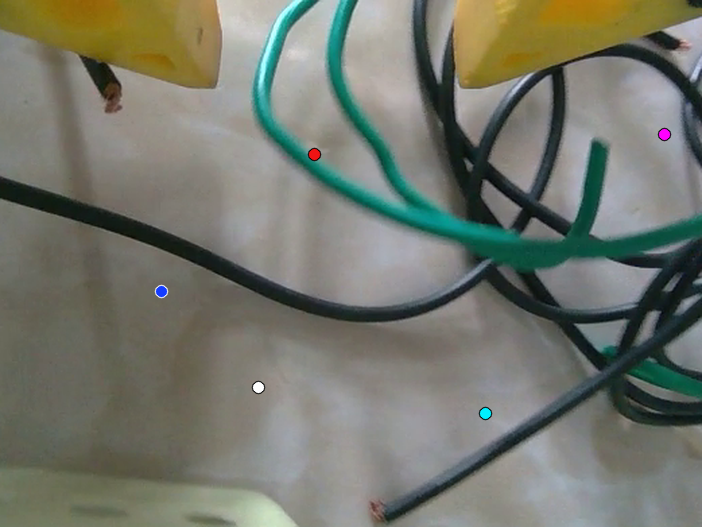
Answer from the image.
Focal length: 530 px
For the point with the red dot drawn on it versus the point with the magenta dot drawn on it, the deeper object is the point with the magenta dot drawn on it.
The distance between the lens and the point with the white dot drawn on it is 0.099 m.
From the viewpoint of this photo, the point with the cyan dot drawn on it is 0.116 m away.
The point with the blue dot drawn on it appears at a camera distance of 0.095 m.
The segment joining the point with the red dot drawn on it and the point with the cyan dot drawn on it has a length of 0.067 m.
